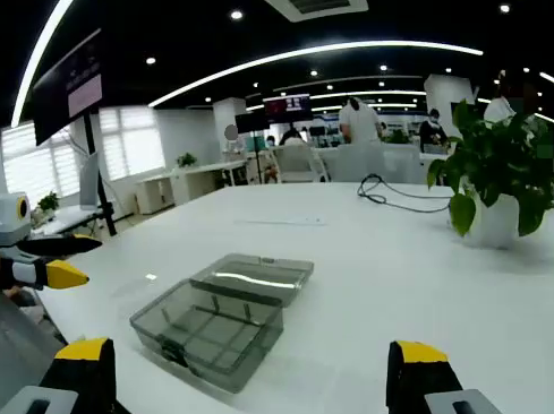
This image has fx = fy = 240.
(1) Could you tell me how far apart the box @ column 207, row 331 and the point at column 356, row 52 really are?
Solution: 5211 millimeters
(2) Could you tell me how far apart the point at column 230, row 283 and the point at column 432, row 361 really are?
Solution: 312 millimeters
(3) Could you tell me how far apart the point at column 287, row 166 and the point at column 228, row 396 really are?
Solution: 2266 millimeters
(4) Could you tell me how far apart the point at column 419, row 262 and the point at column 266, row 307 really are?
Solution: 295 millimeters
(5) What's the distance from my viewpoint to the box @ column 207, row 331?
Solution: 272 millimeters
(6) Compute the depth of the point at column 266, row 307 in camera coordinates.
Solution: 271 millimeters
